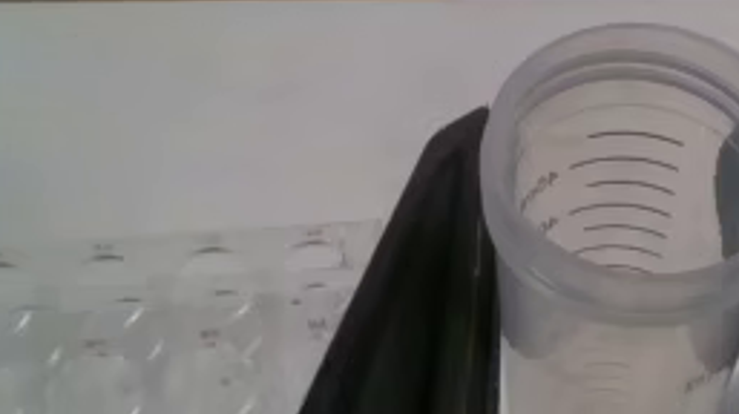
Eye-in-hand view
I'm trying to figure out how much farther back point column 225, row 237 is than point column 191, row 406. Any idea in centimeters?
9.4 cm
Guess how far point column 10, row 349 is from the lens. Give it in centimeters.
34.0 cm
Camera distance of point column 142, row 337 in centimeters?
34.3 cm
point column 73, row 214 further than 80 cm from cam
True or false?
False
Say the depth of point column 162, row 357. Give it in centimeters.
33.8 cm
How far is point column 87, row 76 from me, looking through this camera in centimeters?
46.9 cm
